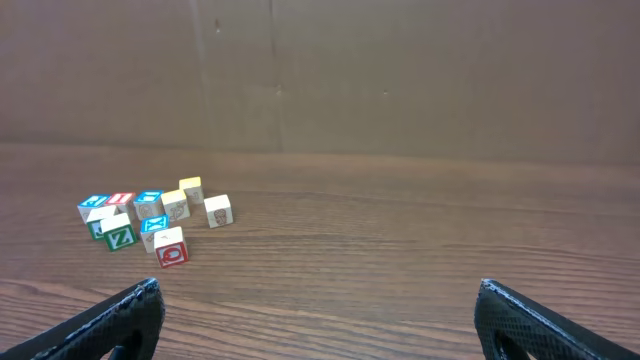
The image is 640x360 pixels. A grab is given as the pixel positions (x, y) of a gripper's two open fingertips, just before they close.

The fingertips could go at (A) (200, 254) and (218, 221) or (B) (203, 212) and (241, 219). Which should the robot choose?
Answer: B

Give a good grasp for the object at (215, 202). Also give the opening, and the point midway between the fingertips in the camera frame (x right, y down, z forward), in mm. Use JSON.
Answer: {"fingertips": [[199, 222], [238, 212]], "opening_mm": 52, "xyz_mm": [-131, 52, 435]}

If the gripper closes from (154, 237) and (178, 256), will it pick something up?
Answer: No

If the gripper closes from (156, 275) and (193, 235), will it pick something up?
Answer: Yes

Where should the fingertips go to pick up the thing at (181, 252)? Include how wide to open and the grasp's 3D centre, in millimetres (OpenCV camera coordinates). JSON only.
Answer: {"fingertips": [[141, 258], [188, 235]], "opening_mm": 57, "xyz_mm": [-179, 80, 383]}

